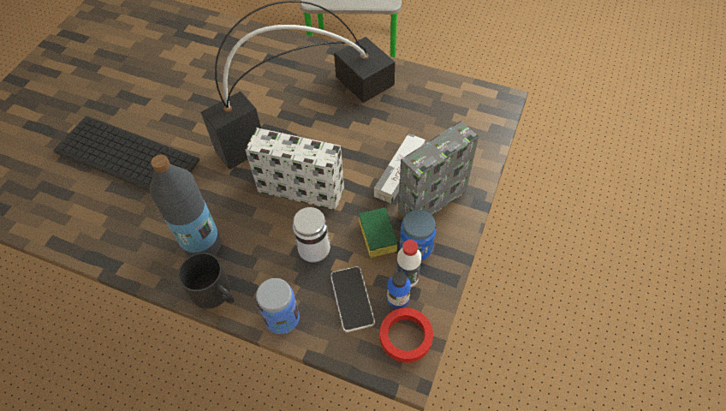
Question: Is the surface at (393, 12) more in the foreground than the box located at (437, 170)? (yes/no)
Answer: No

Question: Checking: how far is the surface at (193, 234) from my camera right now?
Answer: 1.20 m

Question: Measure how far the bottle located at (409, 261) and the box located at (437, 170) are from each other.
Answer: 0.20 m

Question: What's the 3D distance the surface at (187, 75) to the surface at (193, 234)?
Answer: 0.61 m

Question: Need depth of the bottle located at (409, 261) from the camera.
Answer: 1.15 m

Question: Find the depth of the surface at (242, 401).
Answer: 2.00 m

